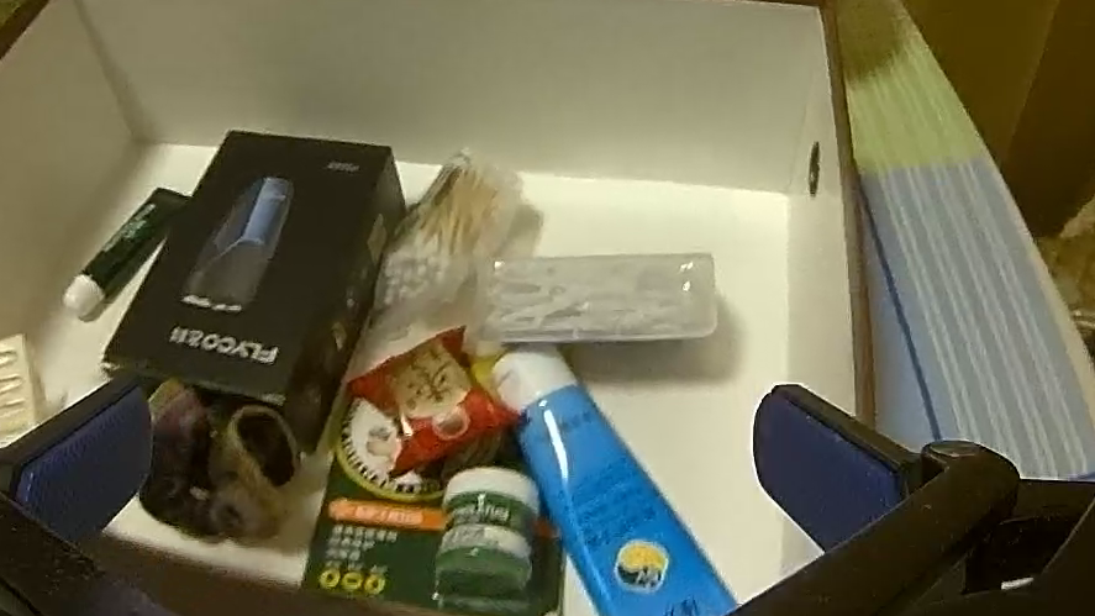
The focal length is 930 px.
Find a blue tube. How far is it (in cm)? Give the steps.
Pixel: (611, 503)
Edge pixels: (553, 526), (642, 466)
Size in the image = sqrt((642 - 553)^2 + (526 - 466)^2) = 107 px
Actual size ≈ 3.6 cm
Depth = focal length * actual size / size in the image = 930 * 3.6 / 107 = 31.3 cm
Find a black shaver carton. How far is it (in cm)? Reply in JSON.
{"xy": [259, 268], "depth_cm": 35.1}
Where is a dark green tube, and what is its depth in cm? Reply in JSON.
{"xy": [117, 249], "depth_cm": 41.4}
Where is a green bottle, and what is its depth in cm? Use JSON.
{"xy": [488, 533], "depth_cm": 28.1}
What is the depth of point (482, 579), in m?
0.278
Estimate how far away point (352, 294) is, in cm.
36.2
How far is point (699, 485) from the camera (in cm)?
31.3
